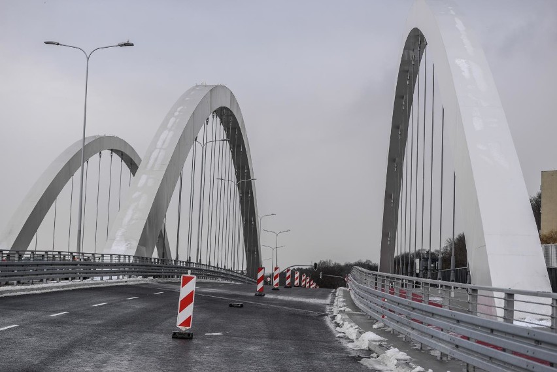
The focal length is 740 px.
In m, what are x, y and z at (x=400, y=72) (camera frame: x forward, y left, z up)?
(31.52, -5.21, 4.83)

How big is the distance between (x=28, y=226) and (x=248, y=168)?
2544 cm

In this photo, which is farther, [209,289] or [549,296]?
[209,289]

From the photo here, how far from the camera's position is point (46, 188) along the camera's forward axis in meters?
45.6

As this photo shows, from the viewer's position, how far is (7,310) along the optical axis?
15.6 metres

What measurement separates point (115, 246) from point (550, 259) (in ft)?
67.0

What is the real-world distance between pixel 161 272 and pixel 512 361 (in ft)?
114

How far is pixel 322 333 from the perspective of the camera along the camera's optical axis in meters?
13.9

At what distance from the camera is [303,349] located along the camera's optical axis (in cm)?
1132

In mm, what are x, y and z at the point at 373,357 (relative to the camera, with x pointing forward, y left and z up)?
(10484, -1352, -2443)

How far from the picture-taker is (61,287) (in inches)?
1010

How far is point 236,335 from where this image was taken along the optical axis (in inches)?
510

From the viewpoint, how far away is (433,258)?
23453 millimetres

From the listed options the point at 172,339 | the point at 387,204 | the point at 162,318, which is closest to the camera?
the point at 172,339

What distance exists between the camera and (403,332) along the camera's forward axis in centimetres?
1161

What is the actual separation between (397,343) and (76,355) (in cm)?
480

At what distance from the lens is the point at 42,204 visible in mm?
45562

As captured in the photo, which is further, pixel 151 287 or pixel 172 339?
pixel 151 287

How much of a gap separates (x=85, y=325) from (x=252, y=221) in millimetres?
58414

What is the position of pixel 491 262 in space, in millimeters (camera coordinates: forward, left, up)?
(14289, -4134, -1481)

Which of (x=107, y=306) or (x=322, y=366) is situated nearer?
(x=322, y=366)

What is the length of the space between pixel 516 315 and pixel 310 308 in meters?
8.67

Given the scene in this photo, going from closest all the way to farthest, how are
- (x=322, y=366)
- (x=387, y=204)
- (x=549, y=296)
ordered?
(x=549, y=296) → (x=322, y=366) → (x=387, y=204)
